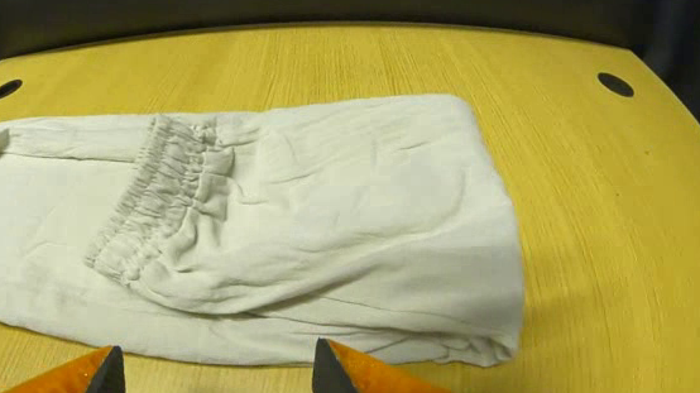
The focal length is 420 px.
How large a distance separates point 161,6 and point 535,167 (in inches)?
20.27

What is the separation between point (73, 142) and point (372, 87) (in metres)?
0.31

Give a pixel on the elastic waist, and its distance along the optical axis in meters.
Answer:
(154, 207), 0.219 meters

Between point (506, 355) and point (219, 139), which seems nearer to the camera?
point (506, 355)

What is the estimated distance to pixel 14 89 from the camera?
1.398 feet

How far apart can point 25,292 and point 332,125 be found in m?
0.27

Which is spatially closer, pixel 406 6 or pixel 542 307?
pixel 542 307

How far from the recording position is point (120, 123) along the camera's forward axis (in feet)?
1.14

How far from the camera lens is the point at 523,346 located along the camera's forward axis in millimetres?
215

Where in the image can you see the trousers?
[284, 226]

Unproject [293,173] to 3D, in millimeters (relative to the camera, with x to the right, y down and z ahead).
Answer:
(-39, -18, 280)

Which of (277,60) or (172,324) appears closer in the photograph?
(172,324)

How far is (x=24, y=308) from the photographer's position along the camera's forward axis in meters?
0.20

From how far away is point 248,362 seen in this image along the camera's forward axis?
0.20m

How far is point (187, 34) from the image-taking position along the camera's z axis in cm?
50.7

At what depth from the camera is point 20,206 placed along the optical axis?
0.897ft

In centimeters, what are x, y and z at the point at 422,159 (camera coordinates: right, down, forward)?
(5.1, -2.8, 27.7)

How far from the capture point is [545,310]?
23.2 cm

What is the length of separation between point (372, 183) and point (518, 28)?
17.18 inches
